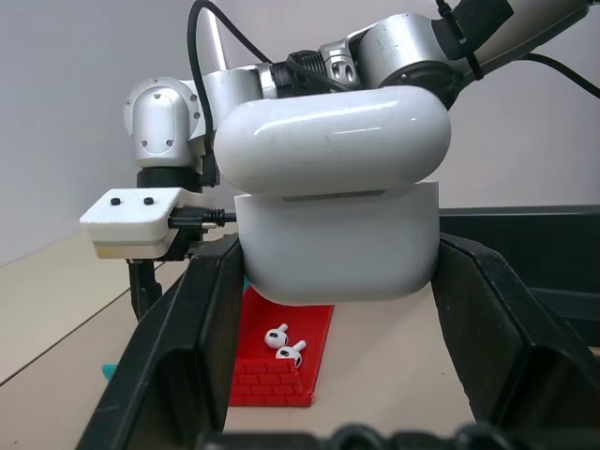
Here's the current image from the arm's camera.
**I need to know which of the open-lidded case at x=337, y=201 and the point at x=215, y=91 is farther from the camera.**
The point at x=215, y=91.

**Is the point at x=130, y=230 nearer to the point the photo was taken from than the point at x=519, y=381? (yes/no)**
No.

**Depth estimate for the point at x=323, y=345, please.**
~27.5 cm.

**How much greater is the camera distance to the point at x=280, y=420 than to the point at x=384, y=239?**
~13.0 cm.

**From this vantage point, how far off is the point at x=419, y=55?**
~25.4 cm.

